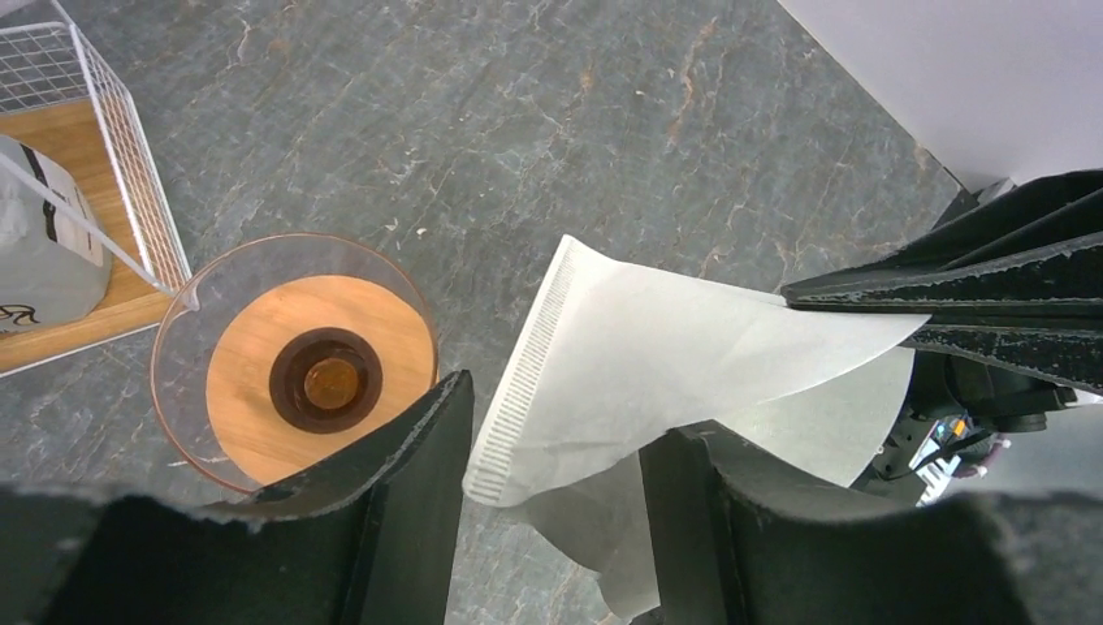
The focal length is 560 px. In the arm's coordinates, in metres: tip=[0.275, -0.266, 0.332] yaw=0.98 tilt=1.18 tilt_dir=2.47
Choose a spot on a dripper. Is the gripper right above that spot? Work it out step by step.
Dripper: at (247, 378)
Where the gripper would land: (553, 384)
Error right in the image ≈ -0.131 m
Error up in the image ≈ 0.028 m
Image right, in the arm's axes = (cos(yaw), sin(yaw)) = (cos(0.98), sin(0.98)) = (0.557, 0.830)
Image up, in the arm's axes = (-sin(yaw), cos(yaw)) = (-0.830, 0.557)
Move = error right × image right + error up × image up = -0.131 × (0.557, 0.830) + 0.028 × (-0.830, 0.557) = (-0.096, -0.093) m
Target = tip + move = (0.275, -0.266) + (-0.096, -0.093) = (0.179, -0.359) m
Distance to move = √((-0.096)² + (-0.093)²) = 0.134 m
Lined up (within 0.02 m)? 0.134 ≥ 0.02, so no
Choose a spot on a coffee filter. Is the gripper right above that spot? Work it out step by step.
Coffee filter: at (651, 352)
Where the gripper would land: (553, 384)
Error right in the image ≈ 0.021 m
Error up in the image ≈ 0.005 m
Image right, in the arm's axes = (cos(yaw), sin(yaw)) = (cos(0.98), sin(0.98)) = (0.557, 0.830)
Image up, in the arm's axes = (-sin(yaw), cos(yaw)) = (-0.830, 0.557)
Move = error right × image right + error up × image up = 0.021 × (0.557, 0.830) + 0.005 × (-0.830, 0.557) = (0.008, 0.020) m
Target = tip + move = (0.275, -0.266) + (0.008, 0.020) = (0.283, -0.246) m
Distance to move = √(0.008² + 0.020²) = 0.022 m
Lined up (within 0.02 m)? 0.022 ≥ 0.02, so no
